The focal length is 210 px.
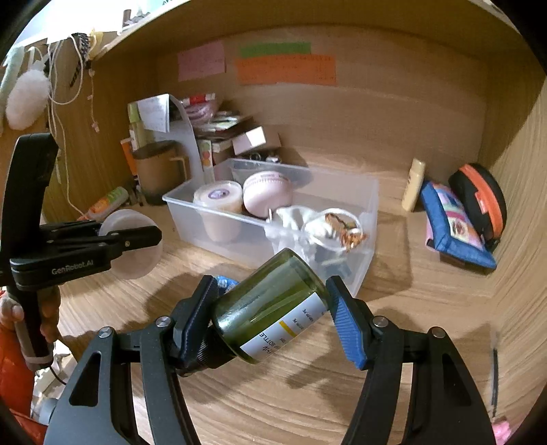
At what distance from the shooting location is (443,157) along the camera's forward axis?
290 mm

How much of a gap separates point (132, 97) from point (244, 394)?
2.042 ft

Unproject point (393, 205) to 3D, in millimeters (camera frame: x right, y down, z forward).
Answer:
(241, -43, 363)

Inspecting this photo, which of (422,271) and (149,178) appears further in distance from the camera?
(149,178)

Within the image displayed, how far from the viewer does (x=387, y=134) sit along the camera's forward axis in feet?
1.070

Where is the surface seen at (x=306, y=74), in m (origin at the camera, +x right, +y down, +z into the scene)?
(0.068, -0.291, 0.322)

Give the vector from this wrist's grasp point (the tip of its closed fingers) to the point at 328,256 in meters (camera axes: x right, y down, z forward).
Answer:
(0.051, -0.011, 0.052)

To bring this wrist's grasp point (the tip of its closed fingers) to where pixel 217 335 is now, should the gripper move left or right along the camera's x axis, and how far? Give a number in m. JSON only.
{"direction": "left", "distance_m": 0.025}

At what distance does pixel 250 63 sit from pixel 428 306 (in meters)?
0.515

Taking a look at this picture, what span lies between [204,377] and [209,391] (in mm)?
15

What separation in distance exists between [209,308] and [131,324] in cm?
16.8

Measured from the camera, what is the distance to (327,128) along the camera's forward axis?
371 mm

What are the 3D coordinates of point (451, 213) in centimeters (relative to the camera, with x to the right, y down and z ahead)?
(26.3, -2.1, 22.3)

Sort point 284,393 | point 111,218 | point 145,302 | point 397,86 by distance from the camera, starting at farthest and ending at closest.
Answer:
point 397,86, point 145,302, point 111,218, point 284,393

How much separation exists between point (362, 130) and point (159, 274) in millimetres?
413

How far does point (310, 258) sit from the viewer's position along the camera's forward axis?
198mm

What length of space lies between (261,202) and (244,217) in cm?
4.8

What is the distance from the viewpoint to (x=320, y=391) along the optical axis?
0.434 ft

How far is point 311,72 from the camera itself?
0.316 m

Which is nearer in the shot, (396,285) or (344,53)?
(396,285)

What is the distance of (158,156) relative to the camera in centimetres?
33.1

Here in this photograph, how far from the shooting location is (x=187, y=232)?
0.277 m

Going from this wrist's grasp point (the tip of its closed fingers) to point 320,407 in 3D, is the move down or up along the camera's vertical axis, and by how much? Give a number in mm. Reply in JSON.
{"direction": "down", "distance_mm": 107}

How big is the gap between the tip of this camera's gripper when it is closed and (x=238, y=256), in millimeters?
129

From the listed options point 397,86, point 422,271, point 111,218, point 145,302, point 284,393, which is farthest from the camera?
point 397,86

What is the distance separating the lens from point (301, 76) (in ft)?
1.074
